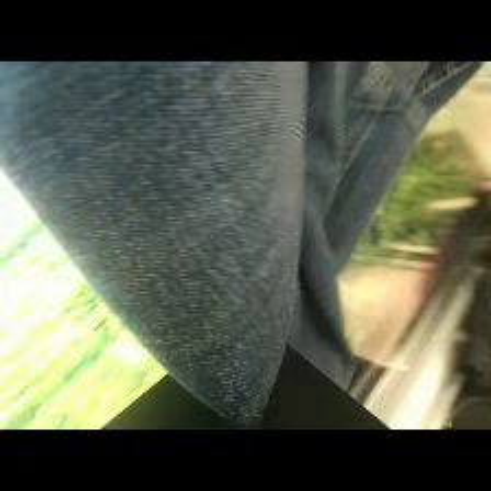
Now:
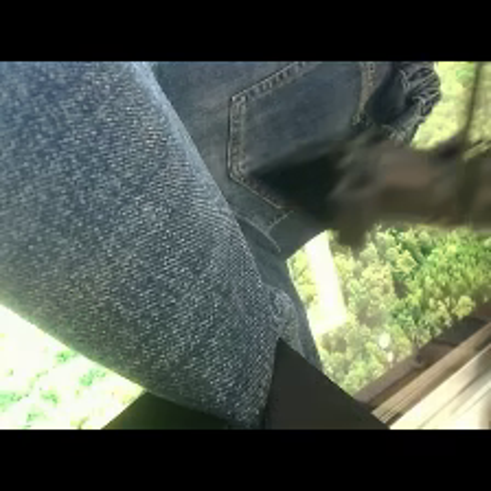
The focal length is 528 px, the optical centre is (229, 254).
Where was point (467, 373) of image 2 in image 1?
[425, 318]
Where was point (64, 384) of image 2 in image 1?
out of view
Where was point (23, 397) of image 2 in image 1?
out of view
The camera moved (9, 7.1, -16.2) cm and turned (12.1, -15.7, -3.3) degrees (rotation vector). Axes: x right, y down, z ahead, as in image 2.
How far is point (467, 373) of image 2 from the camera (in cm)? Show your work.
In image 1: (425, 318)
Lens distortion: small
Without the rotation = (425, 318) rotated by (-12.1, 15.7, 3.3) degrees = (624, 477)
Disparity in x = 624 - 467 = 157 px
Pixels from centre = 624 - 229 = 395 px
Depth = (focal length * move right - pixels from centre * move ahead) / disparity = (528 * 9 - 395 * (-16.2)) / 157 = (4752 - (-6399)) / 157 = 11151 / 157 = 71.0 cm
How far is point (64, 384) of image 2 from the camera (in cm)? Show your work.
In image 1: out of view, so can't triangulate
Estimated depth ~ 40.7 cm
